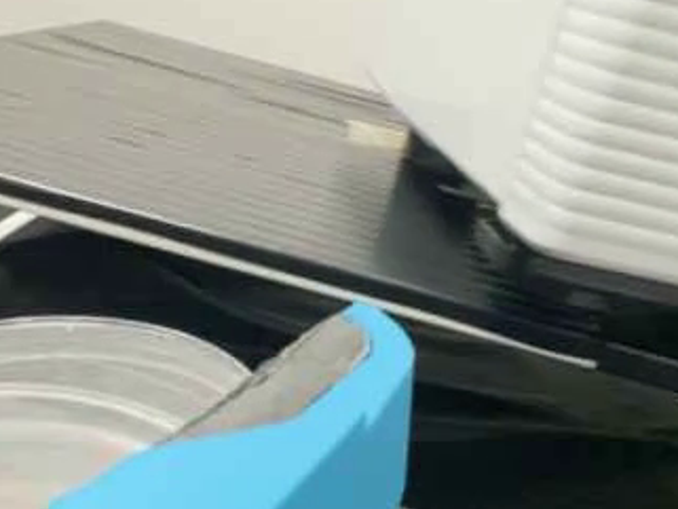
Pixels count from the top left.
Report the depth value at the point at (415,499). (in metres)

About 0.556 m

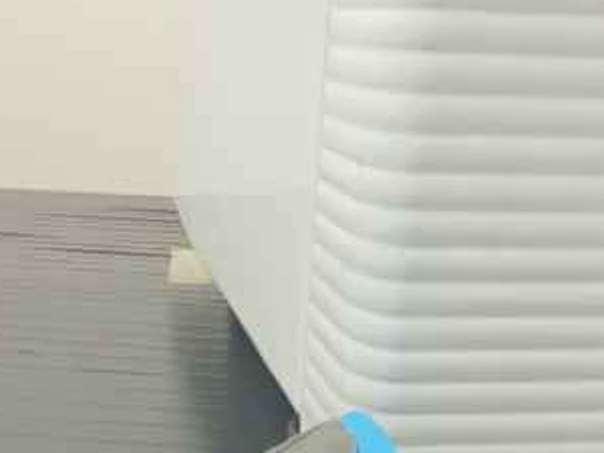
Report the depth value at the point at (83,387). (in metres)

About 0.378 m

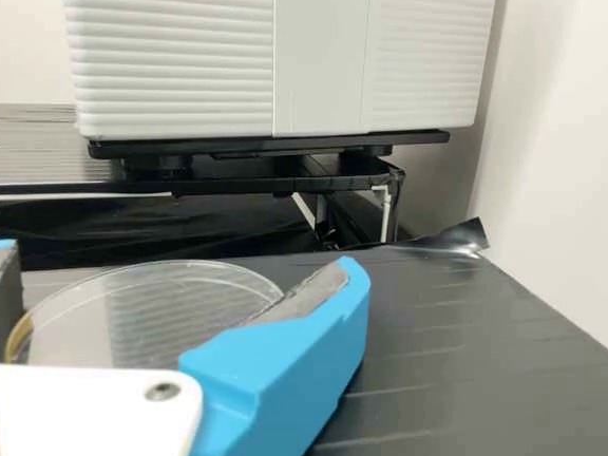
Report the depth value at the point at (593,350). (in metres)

About 0.160 m

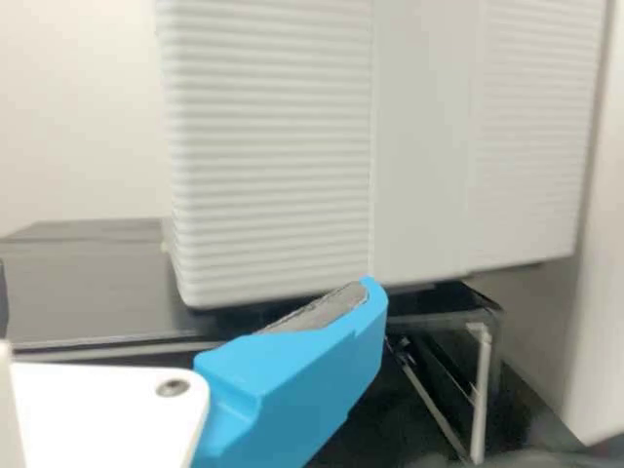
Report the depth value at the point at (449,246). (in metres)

About 0.319 m

